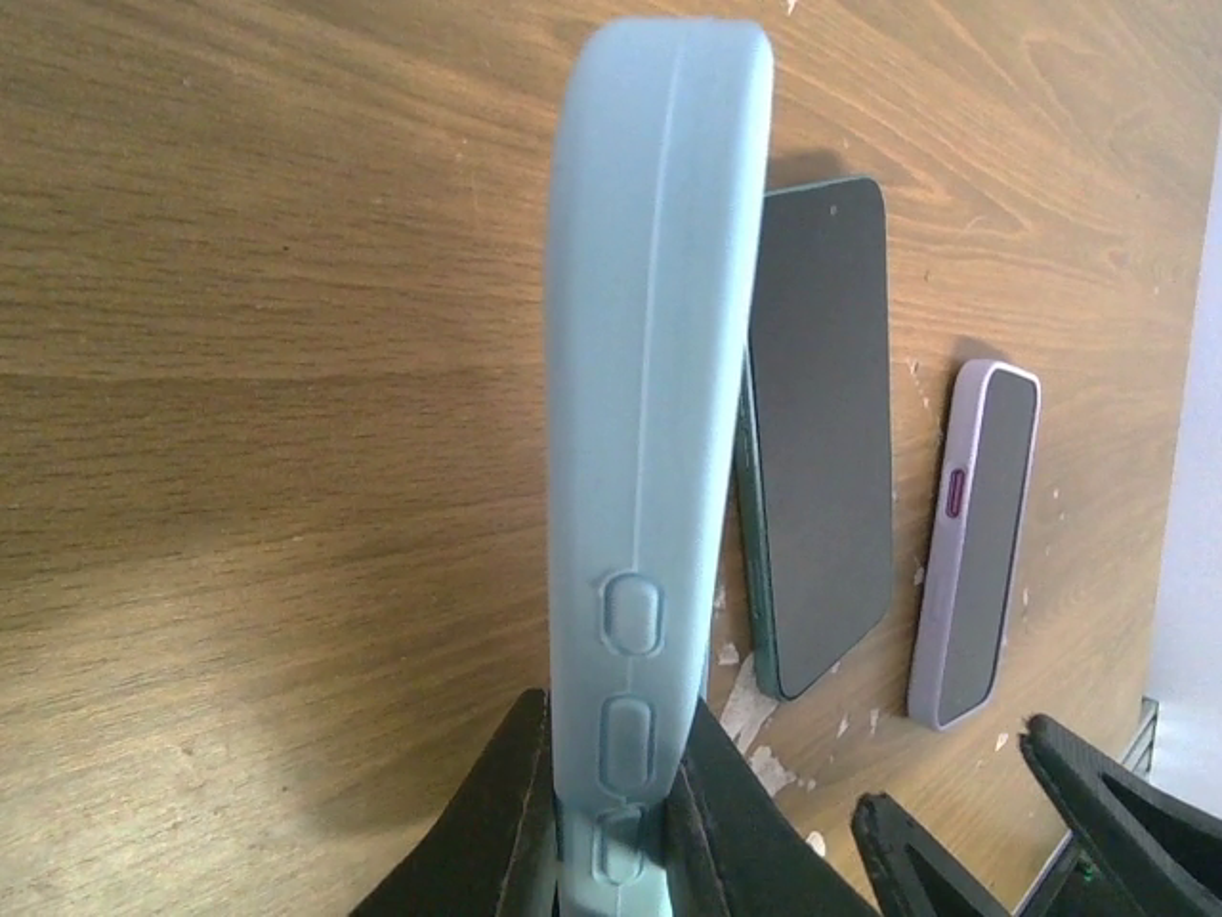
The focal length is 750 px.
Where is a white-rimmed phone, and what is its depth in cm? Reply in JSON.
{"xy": [995, 405], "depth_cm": 29.3}
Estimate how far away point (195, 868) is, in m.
0.117
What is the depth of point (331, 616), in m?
0.127
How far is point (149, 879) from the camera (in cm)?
11.2
